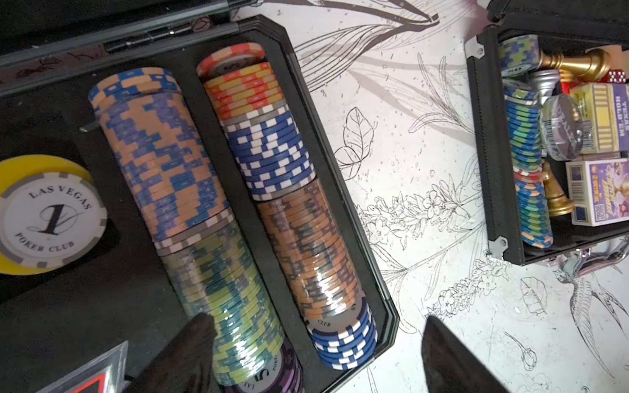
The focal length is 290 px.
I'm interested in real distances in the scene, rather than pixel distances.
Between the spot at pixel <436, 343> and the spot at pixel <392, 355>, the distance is 18 cm.
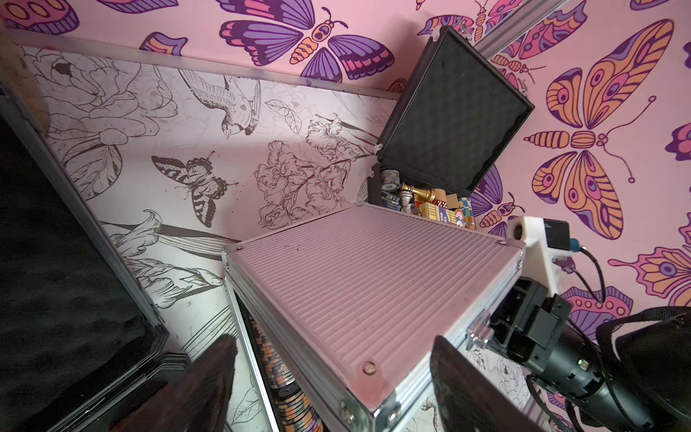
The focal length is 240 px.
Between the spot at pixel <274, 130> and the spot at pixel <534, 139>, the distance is 54 cm.
